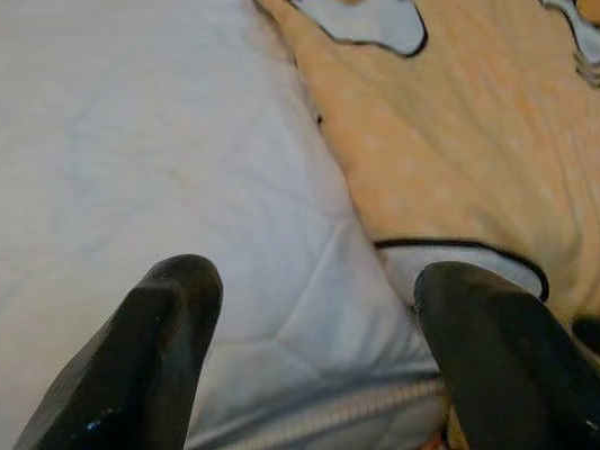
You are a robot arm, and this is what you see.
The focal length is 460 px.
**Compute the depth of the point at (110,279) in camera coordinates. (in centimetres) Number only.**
26.0

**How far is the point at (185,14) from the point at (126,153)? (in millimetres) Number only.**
205

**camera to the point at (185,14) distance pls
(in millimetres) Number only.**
451

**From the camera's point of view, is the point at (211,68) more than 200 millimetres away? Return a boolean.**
True

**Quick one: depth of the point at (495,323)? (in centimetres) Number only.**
7.2

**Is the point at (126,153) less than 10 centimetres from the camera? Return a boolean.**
False

